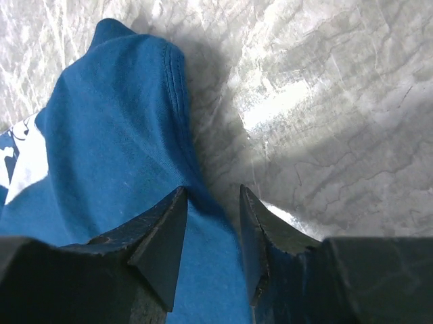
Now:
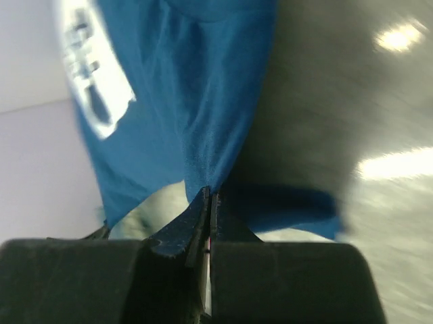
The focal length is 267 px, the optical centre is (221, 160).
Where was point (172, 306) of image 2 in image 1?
on the gripper
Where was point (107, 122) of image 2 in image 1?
out of view
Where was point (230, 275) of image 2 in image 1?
on the gripper
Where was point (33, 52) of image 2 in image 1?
out of view
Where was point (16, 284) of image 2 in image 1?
on the gripper
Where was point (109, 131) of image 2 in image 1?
out of view
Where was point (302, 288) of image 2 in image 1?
on the gripper
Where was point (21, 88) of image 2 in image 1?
out of view
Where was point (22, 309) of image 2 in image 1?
on the gripper
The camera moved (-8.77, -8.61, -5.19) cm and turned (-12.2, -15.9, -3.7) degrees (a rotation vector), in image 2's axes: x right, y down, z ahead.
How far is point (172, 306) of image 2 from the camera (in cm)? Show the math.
Same point in image 1: it moves with the camera, so can't triangulate
Depth by eye ~ 5.4 cm
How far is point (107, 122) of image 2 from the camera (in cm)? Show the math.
Same point in image 1: out of view, so can't triangulate
Depth by eye ~ 40.5 cm
